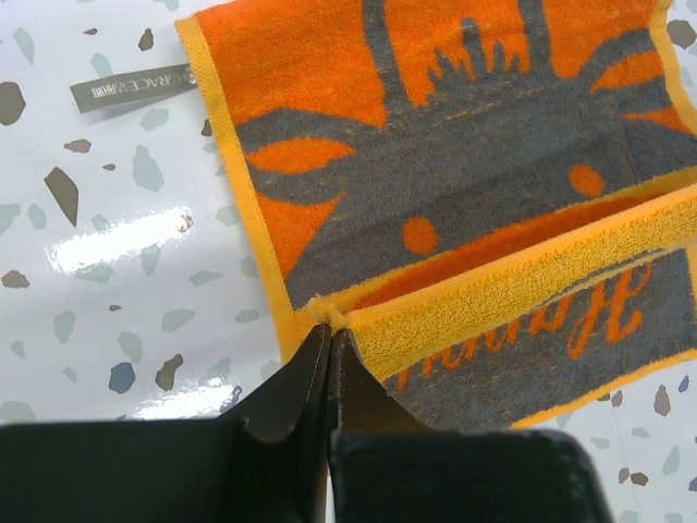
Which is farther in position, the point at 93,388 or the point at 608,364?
the point at 608,364

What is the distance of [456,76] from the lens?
22.0 centimetres

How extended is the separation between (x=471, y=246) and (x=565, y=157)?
7.7 centimetres

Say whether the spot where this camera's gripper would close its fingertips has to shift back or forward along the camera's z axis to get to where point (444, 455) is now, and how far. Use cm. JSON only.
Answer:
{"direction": "back", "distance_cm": 11.6}

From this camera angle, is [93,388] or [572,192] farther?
[572,192]

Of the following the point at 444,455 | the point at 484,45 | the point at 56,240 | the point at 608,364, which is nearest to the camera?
the point at 444,455

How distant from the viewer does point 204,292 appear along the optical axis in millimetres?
211

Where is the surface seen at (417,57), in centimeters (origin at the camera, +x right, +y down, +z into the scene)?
(3.2, -10.6, 21.6)

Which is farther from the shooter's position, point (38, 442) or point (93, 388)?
point (93, 388)

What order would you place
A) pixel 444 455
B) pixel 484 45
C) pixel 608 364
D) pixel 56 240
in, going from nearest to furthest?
pixel 444 455 → pixel 56 240 → pixel 484 45 → pixel 608 364

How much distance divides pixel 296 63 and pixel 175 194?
0.282 ft

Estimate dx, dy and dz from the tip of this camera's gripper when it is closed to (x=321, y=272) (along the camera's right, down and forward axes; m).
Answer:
(-0.009, -0.020, 0.070)

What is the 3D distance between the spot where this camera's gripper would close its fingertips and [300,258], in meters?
0.075

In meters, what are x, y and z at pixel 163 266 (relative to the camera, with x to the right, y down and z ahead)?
(-0.093, 0.001, 0.206)

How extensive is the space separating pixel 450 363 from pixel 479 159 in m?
0.112

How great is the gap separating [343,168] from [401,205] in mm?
36

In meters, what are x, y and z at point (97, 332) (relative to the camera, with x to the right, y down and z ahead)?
(-0.125, 0.033, 0.203)

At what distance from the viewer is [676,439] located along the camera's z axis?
0.274 m

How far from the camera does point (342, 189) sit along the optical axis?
0.216 metres

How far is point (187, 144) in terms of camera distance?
20.3 centimetres

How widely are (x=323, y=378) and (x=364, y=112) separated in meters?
0.154

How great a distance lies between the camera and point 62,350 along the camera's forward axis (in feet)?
0.659

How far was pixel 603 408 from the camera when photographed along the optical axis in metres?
0.261

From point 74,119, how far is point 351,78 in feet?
0.429

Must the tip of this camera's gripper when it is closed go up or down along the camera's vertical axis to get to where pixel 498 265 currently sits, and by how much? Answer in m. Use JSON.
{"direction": "up", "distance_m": 0.024}

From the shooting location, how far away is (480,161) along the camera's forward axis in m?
0.230

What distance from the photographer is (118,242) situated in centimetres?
20.1
